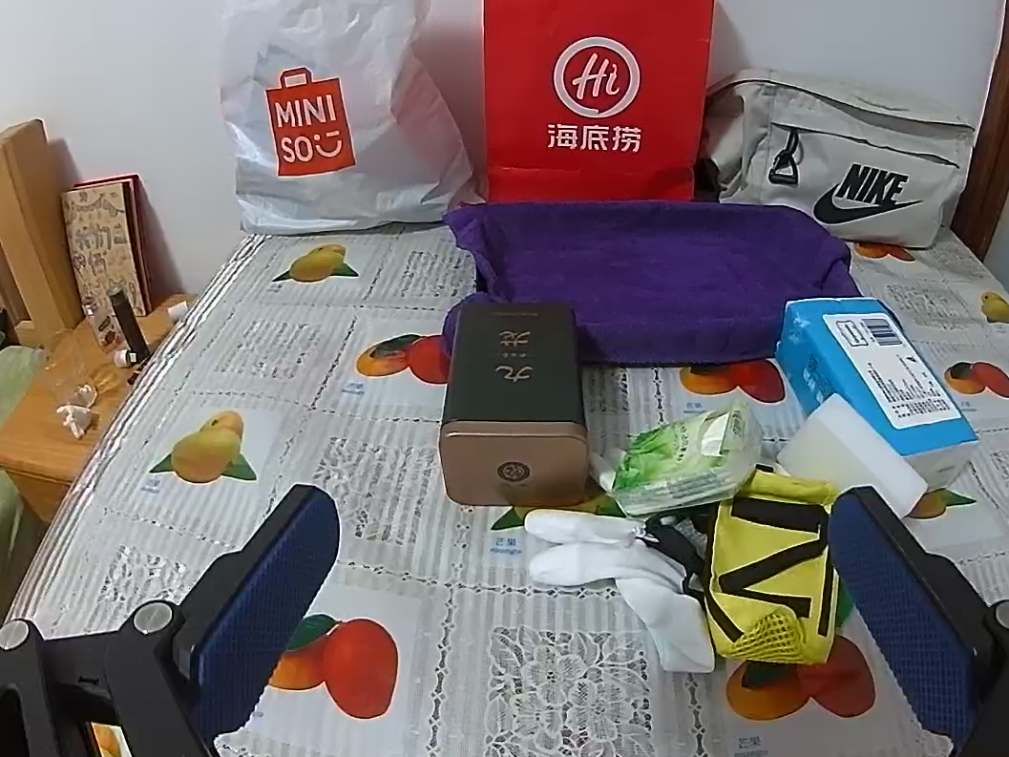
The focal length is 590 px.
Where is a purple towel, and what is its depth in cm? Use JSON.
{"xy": [652, 276], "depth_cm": 53.9}
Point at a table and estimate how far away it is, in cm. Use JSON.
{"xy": [423, 739], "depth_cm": 21.4}
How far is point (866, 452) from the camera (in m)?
0.287
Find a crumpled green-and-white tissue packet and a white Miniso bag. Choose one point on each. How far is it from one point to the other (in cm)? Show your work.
Crumpled green-and-white tissue packet: pixel (685, 452), depth ~ 29.5 cm
White Miniso bag: pixel (327, 80), depth ~ 45.2 cm
Gap across the image ~ 39.7 cm
Depth gap = 45.2 - 29.5 = 15.7 cm
Straight-line distance = sqrt(gap across the image**2 + depth gap**2) = sqrt(39.7**2 + 15.7**2) = 42.7 cm
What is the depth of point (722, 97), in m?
0.626
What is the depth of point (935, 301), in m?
0.558
